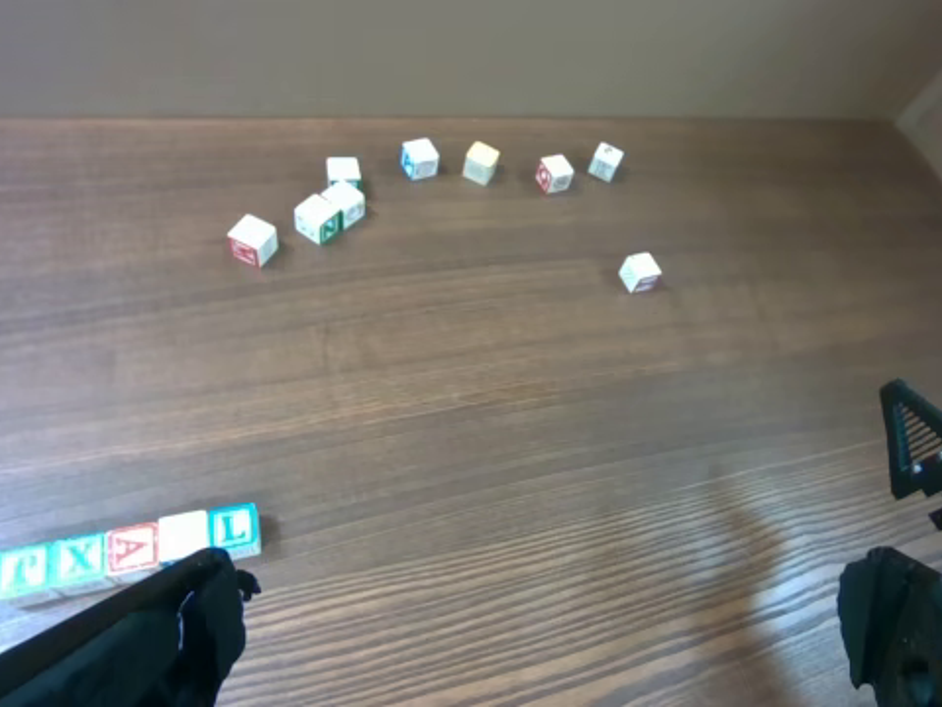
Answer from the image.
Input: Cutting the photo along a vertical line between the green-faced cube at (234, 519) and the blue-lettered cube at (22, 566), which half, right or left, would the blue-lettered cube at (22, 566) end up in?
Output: left
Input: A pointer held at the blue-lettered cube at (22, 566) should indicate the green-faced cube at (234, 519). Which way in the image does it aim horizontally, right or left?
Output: right
